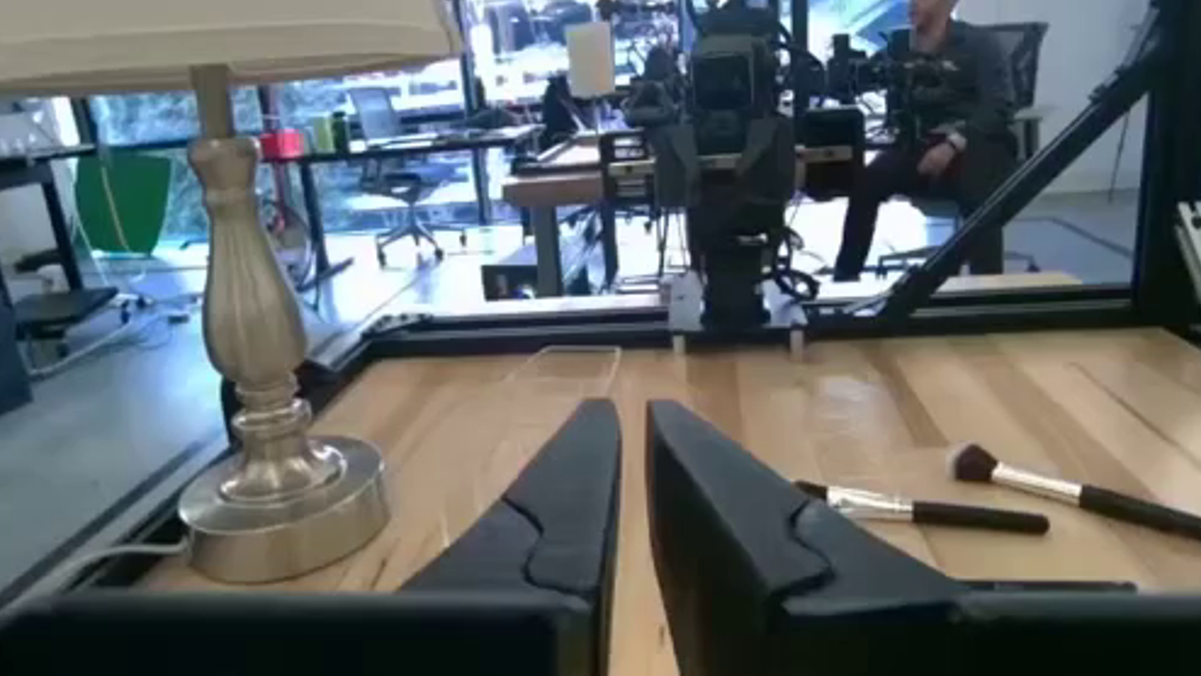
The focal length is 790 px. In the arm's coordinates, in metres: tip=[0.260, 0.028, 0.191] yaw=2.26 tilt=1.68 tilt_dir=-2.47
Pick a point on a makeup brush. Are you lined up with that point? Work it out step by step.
Makeup brush: pixel (980, 468)
Where the gripper would land, going straight down: below the picture
Offset right in the picture ≈ 0.217 m
Offset up in the picture ≈ 0.334 m
Picture right, in the arm's axes = (cos(yaw), sin(yaw)) = (cos(2.26), sin(2.26)) = (-0.636, 0.772)
Picture up, in the arm's axes = (-sin(yaw), cos(yaw)) = (-0.772, -0.636)
Move = offset right * picture right + offset up * picture up = 0.217 * (-0.636, 0.772) + 0.334 * (-0.772, -0.636) = (-0.396, -0.045) m
New position = tip + move = (0.260, 0.028) + (-0.396, -0.045) = (-0.136, -0.017) m
Distance to move = sqrt((-0.396)^2 + (-0.045)^2) = 0.399 m
Lined up (within 0.02 m)? 0.399 >= 0.02, so no
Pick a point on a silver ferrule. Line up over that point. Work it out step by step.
Silver ferrule: pixel (1061, 489)
Where the gripper would land, going straight down: below the picture
Offset right in the picture ≈ 0.251 m
Offset up in the picture ≈ 0.309 m
Picture right, in the arm's axes = (cos(yaw), sin(yaw)) = (cos(2.26), sin(2.26)) = (-0.636, 0.772)
Picture up, in the arm's axes = (-sin(yaw), cos(yaw)) = (-0.772, -0.636)
Move = offset right * picture right + offset up * picture up = 0.251 * (-0.636, 0.772) + 0.309 * (-0.772, -0.636) = (-0.398, -0.003) m
New position = tip + move = (0.260, 0.028) + (-0.398, -0.003) = (-0.138, 0.025) m
Distance to move = sqrt((-0.398)^2 + (-0.003)^2) = 0.398 m
Lined up before moving (within 0.02 m)? 0.398 >= 0.02, so no
